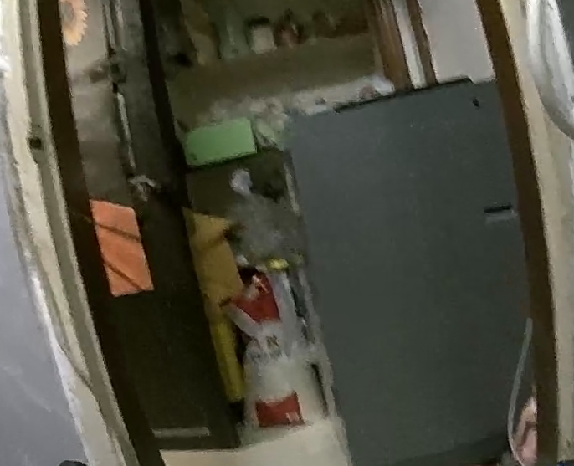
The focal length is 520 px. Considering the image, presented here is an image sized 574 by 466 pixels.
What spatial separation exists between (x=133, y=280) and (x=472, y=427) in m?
1.013

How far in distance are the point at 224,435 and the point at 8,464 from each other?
2.966ft

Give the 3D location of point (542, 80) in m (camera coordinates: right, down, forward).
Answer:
(0.267, -0.173, 0.486)

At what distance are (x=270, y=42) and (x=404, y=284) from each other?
1.270 m

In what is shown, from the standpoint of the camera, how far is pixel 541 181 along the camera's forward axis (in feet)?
2.168

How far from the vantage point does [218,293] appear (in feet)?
5.243

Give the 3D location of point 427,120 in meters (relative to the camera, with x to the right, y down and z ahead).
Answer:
(0.276, -0.232, 0.994)

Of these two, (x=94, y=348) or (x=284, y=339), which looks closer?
(x=94, y=348)

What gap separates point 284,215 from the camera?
5.432 feet

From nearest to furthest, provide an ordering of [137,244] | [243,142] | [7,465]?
[7,465] → [137,244] → [243,142]

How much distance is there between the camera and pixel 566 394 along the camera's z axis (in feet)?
2.192

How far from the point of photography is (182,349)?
4.854ft

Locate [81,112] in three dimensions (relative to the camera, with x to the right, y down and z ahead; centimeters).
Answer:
(-62.2, -38.5, 145.8)

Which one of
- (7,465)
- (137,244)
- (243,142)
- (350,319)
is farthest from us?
(243,142)

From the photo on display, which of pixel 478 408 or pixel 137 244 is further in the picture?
pixel 137 244

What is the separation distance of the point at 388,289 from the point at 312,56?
1208 millimetres

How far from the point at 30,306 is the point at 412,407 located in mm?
779

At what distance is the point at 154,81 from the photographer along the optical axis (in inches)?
58.46

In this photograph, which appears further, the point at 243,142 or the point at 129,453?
the point at 243,142

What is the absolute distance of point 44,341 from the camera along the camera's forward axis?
658mm

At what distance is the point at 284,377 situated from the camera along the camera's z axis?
156.3cm

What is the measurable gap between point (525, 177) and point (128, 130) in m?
1.127

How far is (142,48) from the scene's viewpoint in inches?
56.77
